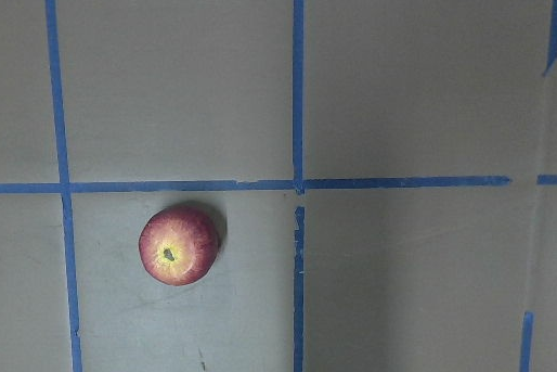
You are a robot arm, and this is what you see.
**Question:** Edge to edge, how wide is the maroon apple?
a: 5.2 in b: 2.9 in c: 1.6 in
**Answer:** b

